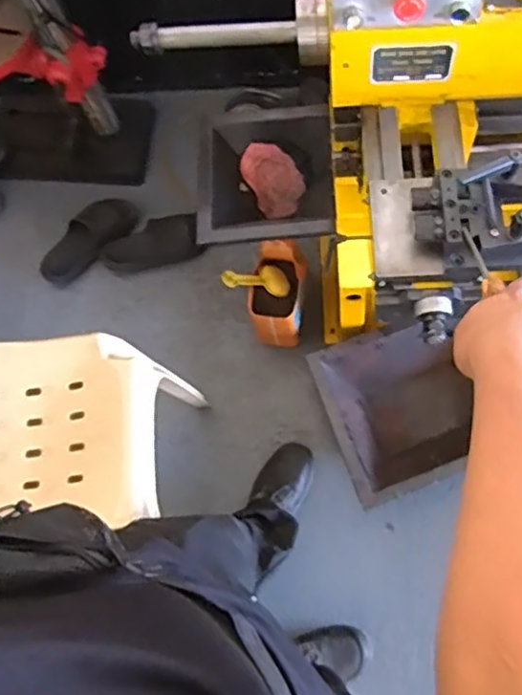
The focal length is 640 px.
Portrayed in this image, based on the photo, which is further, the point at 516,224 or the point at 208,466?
the point at 208,466

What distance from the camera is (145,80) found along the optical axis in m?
1.649

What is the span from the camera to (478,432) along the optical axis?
0.385 meters

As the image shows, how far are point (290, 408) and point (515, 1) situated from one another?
880mm

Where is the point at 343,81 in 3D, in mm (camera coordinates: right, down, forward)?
(123, -387, 923)

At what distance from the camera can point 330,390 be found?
1.307 meters

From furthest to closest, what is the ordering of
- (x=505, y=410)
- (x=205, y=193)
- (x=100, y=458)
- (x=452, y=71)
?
(x=205, y=193) > (x=100, y=458) > (x=452, y=71) > (x=505, y=410)

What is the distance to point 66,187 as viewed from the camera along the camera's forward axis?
169.0 centimetres

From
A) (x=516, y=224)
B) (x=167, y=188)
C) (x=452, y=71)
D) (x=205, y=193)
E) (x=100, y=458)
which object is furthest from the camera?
(x=167, y=188)

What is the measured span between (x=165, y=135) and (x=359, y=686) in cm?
138.3

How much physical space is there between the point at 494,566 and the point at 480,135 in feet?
2.730

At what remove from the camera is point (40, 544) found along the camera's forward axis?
48.5 centimetres

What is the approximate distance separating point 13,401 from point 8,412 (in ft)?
0.066

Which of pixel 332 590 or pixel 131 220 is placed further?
pixel 131 220

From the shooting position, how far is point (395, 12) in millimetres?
792

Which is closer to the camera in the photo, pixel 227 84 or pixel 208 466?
pixel 208 466

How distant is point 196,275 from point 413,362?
56.6 centimetres

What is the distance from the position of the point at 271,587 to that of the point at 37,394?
24.83 inches

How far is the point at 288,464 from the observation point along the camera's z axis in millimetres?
1373

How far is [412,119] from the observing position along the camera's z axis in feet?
3.041

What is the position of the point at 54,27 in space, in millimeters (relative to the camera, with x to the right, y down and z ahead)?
(-400, -629, 1320)

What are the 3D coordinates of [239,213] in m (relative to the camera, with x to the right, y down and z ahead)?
(-0.037, -0.256, 1.235)

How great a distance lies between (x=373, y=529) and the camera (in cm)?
130.3
